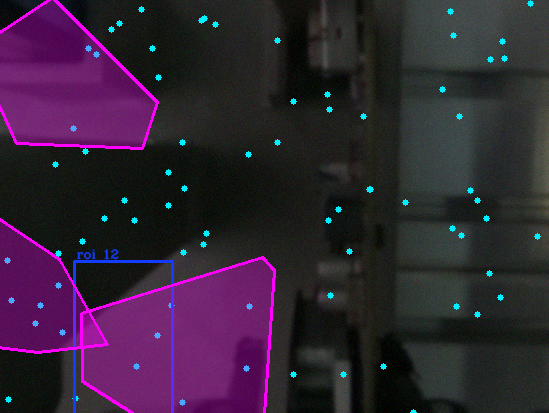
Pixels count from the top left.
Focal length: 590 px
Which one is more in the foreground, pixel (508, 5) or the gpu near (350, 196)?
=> the gpu near (350, 196)
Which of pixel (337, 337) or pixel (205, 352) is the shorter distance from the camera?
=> pixel (337, 337)
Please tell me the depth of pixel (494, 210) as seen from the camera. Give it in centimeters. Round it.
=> 19cm
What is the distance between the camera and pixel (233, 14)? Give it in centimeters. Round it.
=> 18cm
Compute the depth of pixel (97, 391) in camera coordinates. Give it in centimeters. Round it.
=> 19cm
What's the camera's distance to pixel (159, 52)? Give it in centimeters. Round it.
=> 18cm
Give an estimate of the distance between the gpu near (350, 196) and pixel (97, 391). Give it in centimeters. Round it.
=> 12cm
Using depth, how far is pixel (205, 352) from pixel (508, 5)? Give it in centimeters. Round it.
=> 15cm
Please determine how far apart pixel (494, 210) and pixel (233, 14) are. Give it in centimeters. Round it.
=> 10cm
